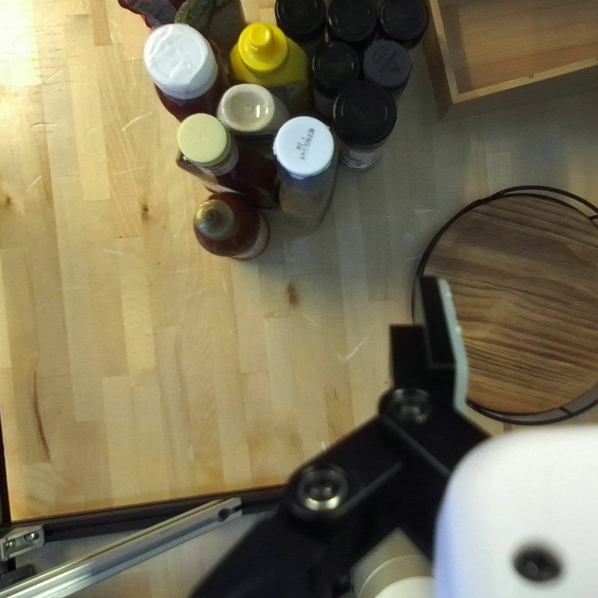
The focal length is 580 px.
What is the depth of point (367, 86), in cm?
49.3
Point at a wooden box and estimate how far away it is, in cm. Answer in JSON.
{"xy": [516, 50], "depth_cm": 62.3}
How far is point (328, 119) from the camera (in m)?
0.561
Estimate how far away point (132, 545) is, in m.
0.506
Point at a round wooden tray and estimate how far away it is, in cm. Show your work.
Location: (527, 256)
Opposite edges: (500, 194), (583, 410)
Size in the image = √((583 - 500)² + (410 - 194)²) = 231 px
True size ≈ 24.8 cm
Depth = focal length × true size / size in the image = 580 × 24.8 / 231 = 62.3 cm
